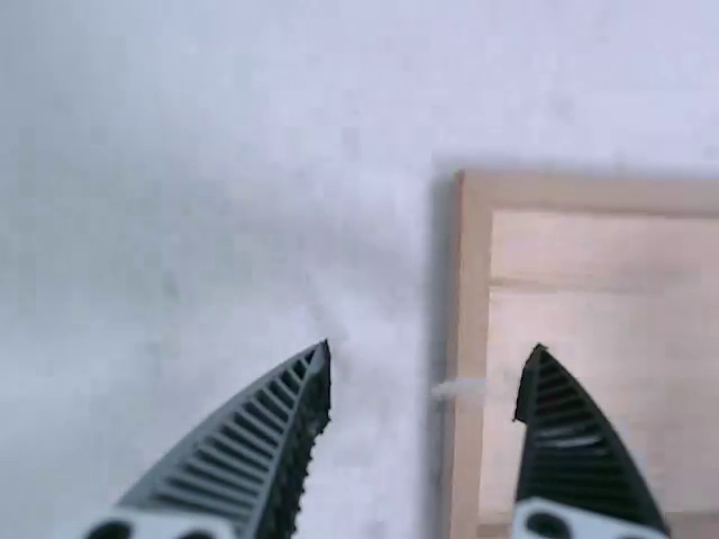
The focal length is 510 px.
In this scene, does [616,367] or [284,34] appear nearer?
[284,34]

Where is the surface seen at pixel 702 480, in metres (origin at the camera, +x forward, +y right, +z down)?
(0.188, 0.132, 0.080)

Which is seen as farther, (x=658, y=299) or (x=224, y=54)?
(x=658, y=299)

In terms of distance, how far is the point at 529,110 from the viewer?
16.1cm

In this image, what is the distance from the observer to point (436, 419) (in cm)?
17.4

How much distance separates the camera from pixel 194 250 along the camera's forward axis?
0.521 ft

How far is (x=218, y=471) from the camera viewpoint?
0.09 meters

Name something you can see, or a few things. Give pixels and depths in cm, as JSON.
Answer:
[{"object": "square wooden tray", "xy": [584, 292], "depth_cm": 17.1}]

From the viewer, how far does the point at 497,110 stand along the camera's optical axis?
0.526 feet

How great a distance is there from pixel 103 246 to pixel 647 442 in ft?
0.64

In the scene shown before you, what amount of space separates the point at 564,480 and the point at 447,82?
0.380ft

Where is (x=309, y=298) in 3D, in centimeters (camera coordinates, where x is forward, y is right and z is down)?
(16.4, -1.2, 1.1)

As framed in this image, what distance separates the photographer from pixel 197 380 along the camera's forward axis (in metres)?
0.16

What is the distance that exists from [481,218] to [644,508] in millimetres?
95

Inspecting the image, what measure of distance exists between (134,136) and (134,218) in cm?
2.4

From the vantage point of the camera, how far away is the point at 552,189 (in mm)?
163

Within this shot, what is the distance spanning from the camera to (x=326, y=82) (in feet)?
0.50
